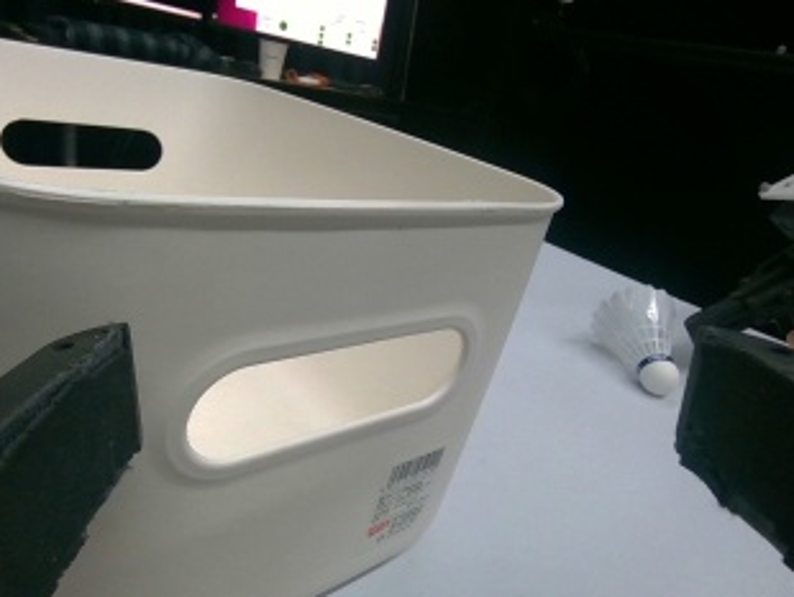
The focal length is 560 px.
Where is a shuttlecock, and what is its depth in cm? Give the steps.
Position in the image: (636, 336)
Endpoints: (630, 285), (638, 385)
Apparent size = √((638 − 630)² + (385 − 285)²) = 100 px
Physical size ≈ 8.0 cm
Distance = focal length × physical size ÷ apparent size = 560 × 8.0 ÷ 100 = 44.8 cm
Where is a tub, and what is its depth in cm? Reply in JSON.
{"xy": [201, 257], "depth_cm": 10.5}
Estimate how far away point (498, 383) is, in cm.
37.3
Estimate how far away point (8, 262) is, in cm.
9.3
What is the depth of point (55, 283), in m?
0.10
